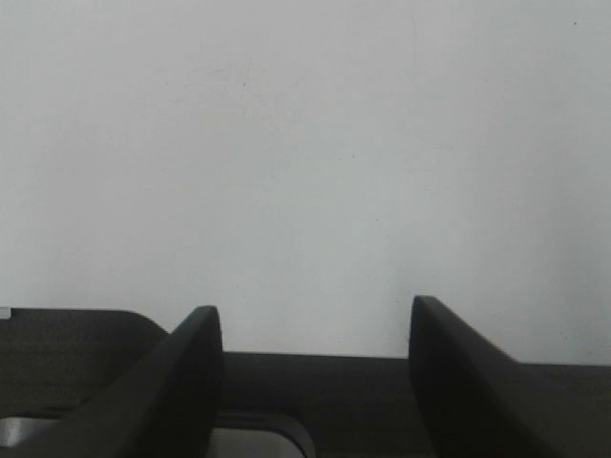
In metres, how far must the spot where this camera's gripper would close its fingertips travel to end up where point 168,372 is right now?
0.044

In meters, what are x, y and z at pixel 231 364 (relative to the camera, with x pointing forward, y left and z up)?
(0.323, 0.050, -0.102)

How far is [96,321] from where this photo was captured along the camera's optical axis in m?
0.336

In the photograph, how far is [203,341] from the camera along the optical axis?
4.04 inches

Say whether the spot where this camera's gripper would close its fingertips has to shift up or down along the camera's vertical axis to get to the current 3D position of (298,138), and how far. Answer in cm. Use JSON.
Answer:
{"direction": "up", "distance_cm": 9.2}

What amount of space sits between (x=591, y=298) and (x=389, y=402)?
0.145 metres

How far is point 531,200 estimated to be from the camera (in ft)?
1.062

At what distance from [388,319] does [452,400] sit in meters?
0.227

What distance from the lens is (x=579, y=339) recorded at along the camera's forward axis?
304 millimetres

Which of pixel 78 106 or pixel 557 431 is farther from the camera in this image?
pixel 78 106

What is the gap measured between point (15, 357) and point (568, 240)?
384mm

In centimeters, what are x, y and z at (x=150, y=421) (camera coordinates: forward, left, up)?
(7.1, 2.3, -3.1)

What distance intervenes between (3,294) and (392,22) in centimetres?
34.2

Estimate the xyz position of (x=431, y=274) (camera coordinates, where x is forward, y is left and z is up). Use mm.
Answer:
(319, -83, -41)

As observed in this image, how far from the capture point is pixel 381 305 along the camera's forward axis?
0.318 meters

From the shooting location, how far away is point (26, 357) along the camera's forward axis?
1.102ft

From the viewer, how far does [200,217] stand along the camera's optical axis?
0.341m

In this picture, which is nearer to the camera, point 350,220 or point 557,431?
point 557,431

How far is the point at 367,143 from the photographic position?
340 mm

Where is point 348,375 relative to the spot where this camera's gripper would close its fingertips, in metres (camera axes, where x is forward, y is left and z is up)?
(0.198, -0.023, -0.068)

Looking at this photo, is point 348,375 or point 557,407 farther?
point 348,375

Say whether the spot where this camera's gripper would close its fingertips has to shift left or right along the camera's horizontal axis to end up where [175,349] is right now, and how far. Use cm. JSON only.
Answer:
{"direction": "left", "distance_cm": 3.0}

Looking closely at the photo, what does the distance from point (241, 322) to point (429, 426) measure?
0.760ft

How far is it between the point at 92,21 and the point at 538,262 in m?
0.373

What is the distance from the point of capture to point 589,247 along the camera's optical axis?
315 millimetres
